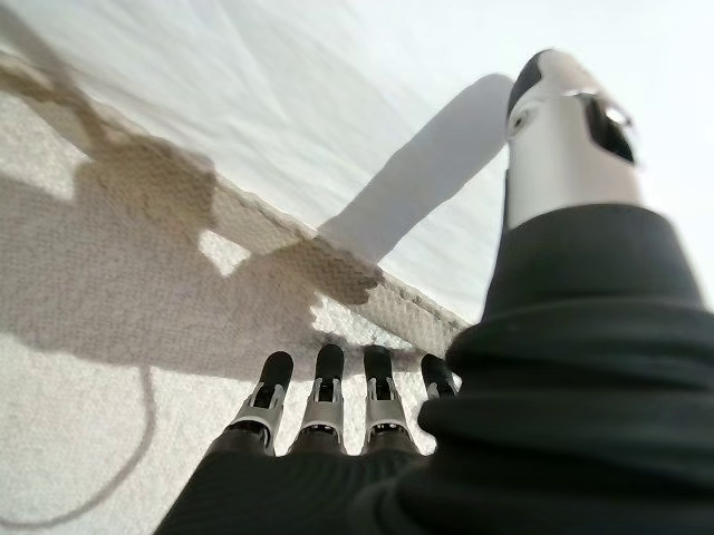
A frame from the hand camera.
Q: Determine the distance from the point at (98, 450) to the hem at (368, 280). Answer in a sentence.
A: It comes to 13.8cm.
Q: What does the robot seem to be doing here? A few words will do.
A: Apparently reaching for the fabric's edge
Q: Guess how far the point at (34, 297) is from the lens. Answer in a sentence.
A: It's roughly 12.9cm from the lens.
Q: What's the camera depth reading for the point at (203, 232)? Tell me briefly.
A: Somewhere near 12.6cm.
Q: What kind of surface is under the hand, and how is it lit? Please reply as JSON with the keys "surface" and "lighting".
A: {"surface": "pale, textured fabric beside a smoother white area", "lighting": "bright, with strong shadows"}
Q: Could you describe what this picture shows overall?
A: A robotic hand with black and silver fingers reaches in from the bottom and right of the view, over pale fabric in bright light. A beige edge or band runs diagonally between a smooth white area and a more textured off-white one. The hand and other things cast dark shadows across the cloth.
